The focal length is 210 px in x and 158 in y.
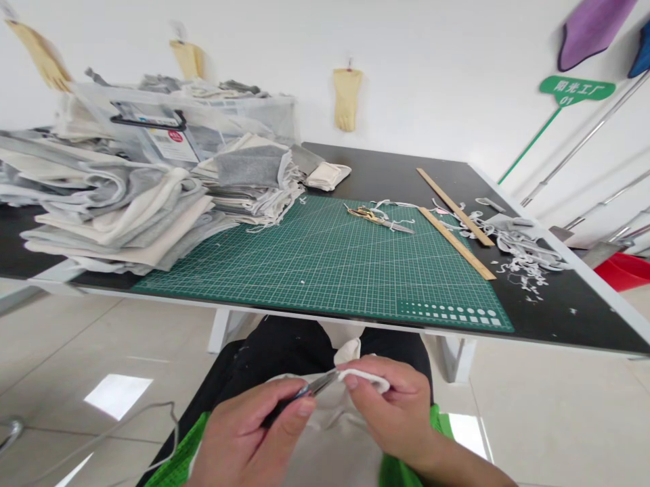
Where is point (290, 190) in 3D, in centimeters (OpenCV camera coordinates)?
(-9.7, -21.4, 65.2)

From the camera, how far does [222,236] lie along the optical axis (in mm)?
498

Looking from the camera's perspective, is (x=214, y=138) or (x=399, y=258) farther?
(x=214, y=138)

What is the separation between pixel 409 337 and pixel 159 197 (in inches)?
24.14

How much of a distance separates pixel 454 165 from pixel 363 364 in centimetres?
128.0

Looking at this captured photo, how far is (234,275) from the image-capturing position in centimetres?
40.2

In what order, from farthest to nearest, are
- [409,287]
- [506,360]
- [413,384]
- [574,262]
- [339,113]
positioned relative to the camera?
[339,113] → [506,360] → [574,262] → [409,287] → [413,384]

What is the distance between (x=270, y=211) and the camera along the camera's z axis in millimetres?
555

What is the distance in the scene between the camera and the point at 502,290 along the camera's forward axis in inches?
14.10

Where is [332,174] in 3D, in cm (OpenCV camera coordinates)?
(3.2, -31.4, 71.1)

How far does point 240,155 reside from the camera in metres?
0.459

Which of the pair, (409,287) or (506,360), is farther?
(506,360)

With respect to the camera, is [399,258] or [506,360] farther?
[506,360]

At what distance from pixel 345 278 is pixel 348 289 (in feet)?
0.098

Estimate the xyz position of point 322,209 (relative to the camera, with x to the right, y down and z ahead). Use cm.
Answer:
(-0.3, -12.8, 59.5)

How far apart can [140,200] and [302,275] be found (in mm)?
309

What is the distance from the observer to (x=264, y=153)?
1.590 feet

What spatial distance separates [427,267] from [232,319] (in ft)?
3.057

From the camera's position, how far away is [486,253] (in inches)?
17.95

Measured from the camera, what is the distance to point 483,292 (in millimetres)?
351

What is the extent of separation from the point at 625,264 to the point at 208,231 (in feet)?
8.557

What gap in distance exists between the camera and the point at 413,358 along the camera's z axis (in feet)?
1.384

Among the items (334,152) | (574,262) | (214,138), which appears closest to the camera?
(574,262)
